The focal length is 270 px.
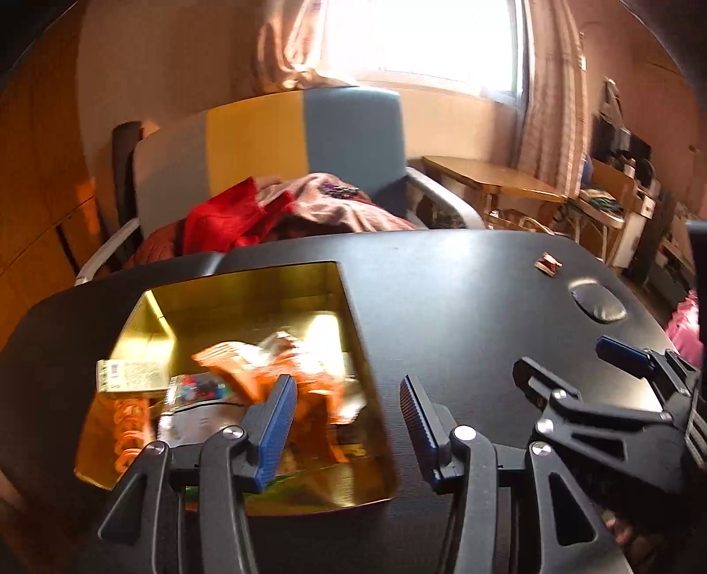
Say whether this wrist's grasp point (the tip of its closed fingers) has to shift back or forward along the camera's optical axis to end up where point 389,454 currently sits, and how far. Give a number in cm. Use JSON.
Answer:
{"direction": "forward", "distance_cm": 3.3}

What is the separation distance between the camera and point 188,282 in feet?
1.042

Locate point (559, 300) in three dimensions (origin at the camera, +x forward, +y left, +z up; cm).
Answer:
(35.4, -35.4, 1.4)

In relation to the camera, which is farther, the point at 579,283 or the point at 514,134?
the point at 514,134

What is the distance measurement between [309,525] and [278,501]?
3.1 centimetres

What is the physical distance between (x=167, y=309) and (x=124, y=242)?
102.2cm

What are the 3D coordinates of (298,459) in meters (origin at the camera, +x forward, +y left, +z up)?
(0.176, 0.036, -0.111)

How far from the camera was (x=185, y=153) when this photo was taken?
78.8 cm

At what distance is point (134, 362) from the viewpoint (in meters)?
0.186

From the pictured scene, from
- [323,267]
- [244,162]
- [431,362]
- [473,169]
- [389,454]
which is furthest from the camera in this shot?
[473,169]

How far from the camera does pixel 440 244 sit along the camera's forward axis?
484mm

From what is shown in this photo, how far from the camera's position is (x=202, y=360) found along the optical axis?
16.5 centimetres

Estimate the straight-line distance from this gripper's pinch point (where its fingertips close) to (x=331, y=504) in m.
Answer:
0.122

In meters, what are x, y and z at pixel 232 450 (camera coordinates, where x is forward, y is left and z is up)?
(0.069, 0.035, -0.043)

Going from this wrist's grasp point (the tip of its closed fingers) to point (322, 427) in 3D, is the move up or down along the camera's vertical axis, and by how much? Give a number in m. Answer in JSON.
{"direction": "down", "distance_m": 0.040}

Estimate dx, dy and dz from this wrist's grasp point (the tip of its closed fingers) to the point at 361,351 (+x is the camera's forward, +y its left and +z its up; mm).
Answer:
(102, -12, -2)

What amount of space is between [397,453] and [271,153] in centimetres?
99.1

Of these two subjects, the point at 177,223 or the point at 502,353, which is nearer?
the point at 502,353

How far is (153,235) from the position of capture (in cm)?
70.4

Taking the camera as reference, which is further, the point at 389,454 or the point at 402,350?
the point at 402,350

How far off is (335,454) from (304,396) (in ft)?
0.138

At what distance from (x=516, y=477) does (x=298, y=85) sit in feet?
4.026

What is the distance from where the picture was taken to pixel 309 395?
0.534ft

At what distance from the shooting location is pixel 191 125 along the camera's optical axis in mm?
748

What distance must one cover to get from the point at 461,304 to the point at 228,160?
94.2 centimetres

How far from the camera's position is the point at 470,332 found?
1.022ft

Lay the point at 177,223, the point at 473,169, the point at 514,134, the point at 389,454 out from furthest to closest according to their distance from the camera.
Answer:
1. the point at 514,134
2. the point at 473,169
3. the point at 177,223
4. the point at 389,454
